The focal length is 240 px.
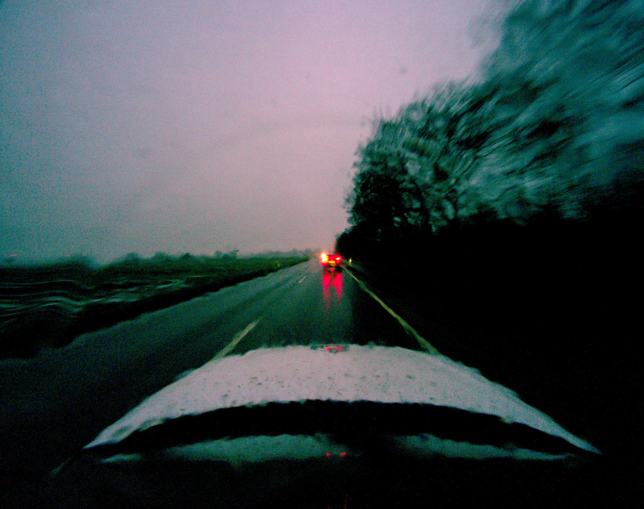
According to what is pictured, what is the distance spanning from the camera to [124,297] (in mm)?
17538

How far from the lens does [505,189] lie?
9814 millimetres

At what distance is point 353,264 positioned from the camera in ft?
94.0

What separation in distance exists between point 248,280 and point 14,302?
16647mm

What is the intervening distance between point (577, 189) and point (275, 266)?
2542 centimetres

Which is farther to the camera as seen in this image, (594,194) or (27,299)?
(27,299)

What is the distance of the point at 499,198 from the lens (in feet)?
40.5

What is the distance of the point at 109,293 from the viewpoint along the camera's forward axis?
65.3 ft

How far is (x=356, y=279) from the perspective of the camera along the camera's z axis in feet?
47.3

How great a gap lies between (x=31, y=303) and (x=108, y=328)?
18.3 metres

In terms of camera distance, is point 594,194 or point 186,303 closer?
point 594,194

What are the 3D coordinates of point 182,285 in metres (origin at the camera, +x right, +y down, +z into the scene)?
(-14.22, 3.16, 23.86)

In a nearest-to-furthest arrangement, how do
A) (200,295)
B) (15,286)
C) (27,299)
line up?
(200,295)
(27,299)
(15,286)

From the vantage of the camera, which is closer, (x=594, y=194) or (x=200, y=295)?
(x=594, y=194)

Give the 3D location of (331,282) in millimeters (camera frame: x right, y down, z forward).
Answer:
(434, 2590, 21209)

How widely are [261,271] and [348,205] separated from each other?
11.0m

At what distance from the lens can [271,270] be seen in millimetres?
25999

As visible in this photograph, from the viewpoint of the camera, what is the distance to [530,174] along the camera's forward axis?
6.91 m

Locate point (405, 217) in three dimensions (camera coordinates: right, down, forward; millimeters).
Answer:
(8236, -3631, 25004)

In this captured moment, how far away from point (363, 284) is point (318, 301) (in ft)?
15.6

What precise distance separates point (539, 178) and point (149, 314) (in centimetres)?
1443

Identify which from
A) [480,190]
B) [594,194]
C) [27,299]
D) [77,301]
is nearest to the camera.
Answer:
[594,194]

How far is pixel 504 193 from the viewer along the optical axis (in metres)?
10.2
